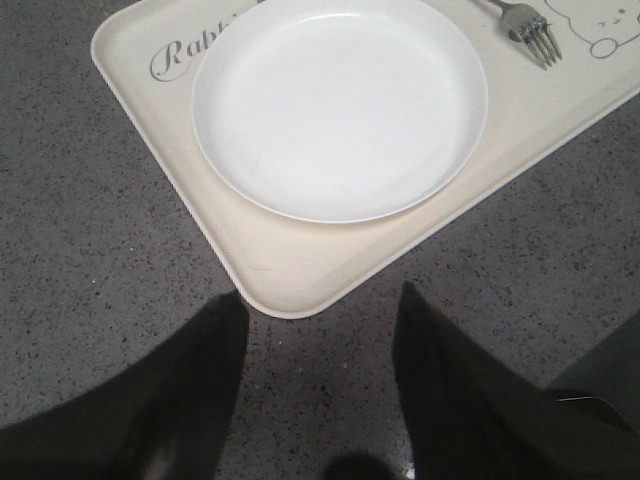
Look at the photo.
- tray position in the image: <291, 275>
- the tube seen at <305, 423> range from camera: not in this picture
